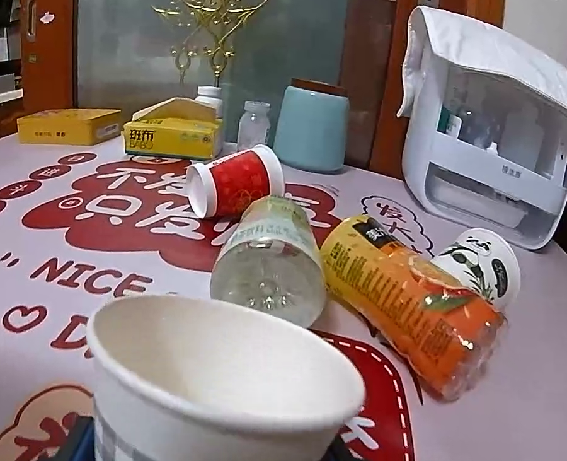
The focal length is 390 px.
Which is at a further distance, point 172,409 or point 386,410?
point 386,410

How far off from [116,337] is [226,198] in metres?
0.263

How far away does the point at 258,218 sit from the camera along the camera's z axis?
23.6cm

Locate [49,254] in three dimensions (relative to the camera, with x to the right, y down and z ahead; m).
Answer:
(-0.187, 0.012, 0.270)

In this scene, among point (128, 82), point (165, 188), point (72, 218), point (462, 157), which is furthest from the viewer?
point (128, 82)

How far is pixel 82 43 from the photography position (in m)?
0.654

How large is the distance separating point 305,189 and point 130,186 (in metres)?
0.219

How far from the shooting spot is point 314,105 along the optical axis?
0.547 meters

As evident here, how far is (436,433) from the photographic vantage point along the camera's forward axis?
0.185m

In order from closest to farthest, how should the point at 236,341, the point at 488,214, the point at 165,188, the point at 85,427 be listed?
the point at 85,427, the point at 236,341, the point at 165,188, the point at 488,214

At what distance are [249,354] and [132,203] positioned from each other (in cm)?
31.2

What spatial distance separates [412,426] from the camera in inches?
7.35

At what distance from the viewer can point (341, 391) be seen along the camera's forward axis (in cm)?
9.2

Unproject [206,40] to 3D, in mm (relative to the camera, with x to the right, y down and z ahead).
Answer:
(-122, -365, 655)

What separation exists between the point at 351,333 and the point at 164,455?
0.203 meters

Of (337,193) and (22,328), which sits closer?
(22,328)

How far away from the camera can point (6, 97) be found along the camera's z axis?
1353mm

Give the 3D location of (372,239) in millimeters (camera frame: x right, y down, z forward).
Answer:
(59, 4, 252)

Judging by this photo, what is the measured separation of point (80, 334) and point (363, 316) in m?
0.192

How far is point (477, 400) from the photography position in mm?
215

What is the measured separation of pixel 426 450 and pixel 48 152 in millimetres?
632

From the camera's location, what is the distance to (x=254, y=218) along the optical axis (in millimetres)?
238

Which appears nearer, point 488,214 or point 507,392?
point 507,392
